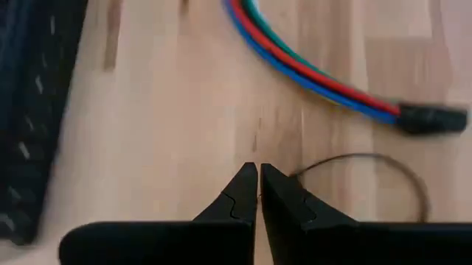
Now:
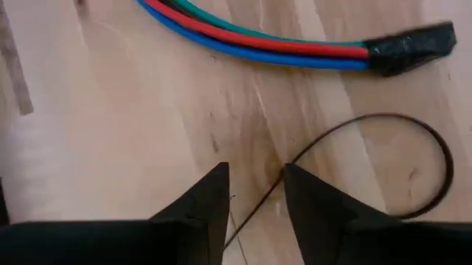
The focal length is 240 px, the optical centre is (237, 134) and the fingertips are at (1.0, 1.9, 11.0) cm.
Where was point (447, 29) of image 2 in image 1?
[463, 115]
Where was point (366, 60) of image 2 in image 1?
[396, 118]
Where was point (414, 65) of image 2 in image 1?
[431, 132]
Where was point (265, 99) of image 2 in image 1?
[306, 122]
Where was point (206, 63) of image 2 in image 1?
[268, 81]
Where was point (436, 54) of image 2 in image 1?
[450, 130]
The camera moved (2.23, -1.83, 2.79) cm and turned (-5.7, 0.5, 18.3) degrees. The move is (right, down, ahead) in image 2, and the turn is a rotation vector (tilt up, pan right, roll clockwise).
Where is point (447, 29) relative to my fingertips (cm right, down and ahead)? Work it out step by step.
Match in image 1: (463, 115)
Lens distortion: small
With the camera's turn undone = (463, 115) rotated by (5.7, -0.5, -18.3) degrees = (444, 20)
Shift in y = 20 − 29 = -9 px, too small to triangulate
Depth by eye ≈ 11.0 cm
Right of the camera = (x − centre x) × depth / focal length = (447 − 237) × 11.0 / 240 = 9.6 cm
Down from the camera = (y − centre y) × depth / focal length = (29 − 134) × 11.0 / 240 = -4.8 cm
Offset = (right, down, depth) − fingertips = (9.6, -4.8, 11.0) − (1.0, 1.9, 11.0) = (8.6, -6.7, 0.0) cm
Between the fingers? no
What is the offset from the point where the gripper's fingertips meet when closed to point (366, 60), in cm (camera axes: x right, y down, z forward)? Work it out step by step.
Match in image 1: (396, 118)
Lens distortion: small
With the camera's turn undone = (396, 118) rotated by (5.7, -0.5, -18.3) degrees = (379, 44)
Shift in y = 44 − 60 = -16 px
Pixels from centre = 44 − 134 = -90 px
Depth = (focal length × move down − pixels from centre × move ahead) / shift = (240 × (-1.83) − (-90) × 2.79) / (-16) = (-439.2 − (-251.1)) / (-16) = -188.1 / (-16) = 11.8 cm
Right of the camera = (x − centre x) × depth / focal length = (366 − 237) × 11.8 / 240 = 6.3 cm
Down from the camera = (y − centre y) × depth / focal length = (60 − 134) × 11.8 / 240 = -3.6 cm
Offset = (right, down, depth) − fingertips = (6.3, -3.6, 11.8) − (1.0, 1.9, 11.0) = (5.3, -5.5, 0.8) cm
Between the fingers? no
